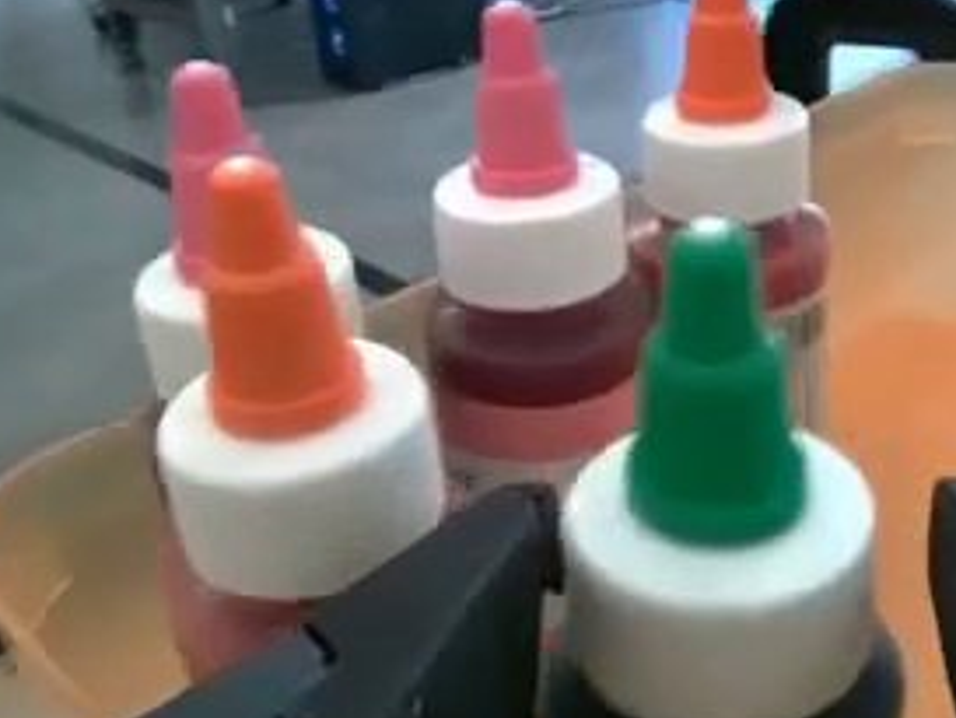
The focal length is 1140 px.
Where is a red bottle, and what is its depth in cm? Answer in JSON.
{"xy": [544, 299], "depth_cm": 15.6}
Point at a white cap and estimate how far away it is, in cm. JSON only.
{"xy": [716, 632], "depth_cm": 8.3}
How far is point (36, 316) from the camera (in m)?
2.12
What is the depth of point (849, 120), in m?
0.29
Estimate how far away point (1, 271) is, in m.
2.29
